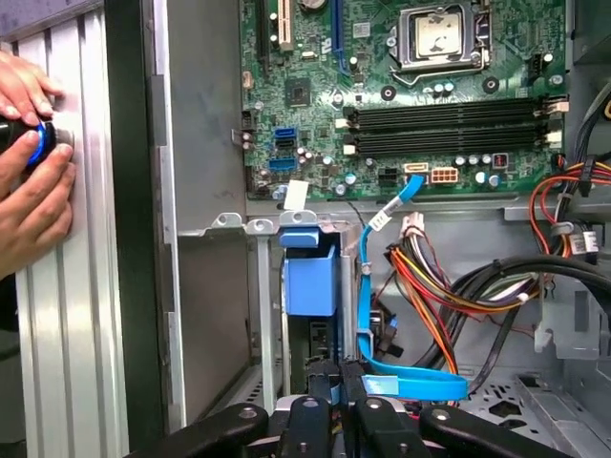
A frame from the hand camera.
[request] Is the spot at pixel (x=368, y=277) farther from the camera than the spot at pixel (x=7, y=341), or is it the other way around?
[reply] the spot at pixel (x=7, y=341)
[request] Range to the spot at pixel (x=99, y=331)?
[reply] 38.7 cm
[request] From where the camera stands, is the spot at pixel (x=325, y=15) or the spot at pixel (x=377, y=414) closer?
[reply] the spot at pixel (x=377, y=414)
